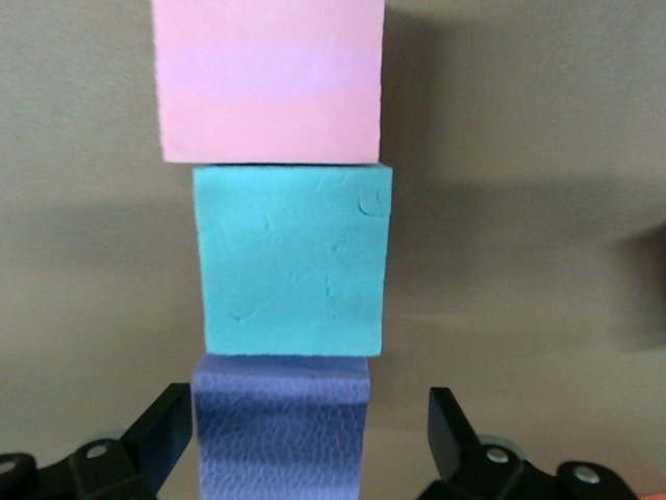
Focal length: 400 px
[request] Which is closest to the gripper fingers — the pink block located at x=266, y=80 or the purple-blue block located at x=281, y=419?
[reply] The purple-blue block
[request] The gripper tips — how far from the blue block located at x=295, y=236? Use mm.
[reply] Roughly 79mm
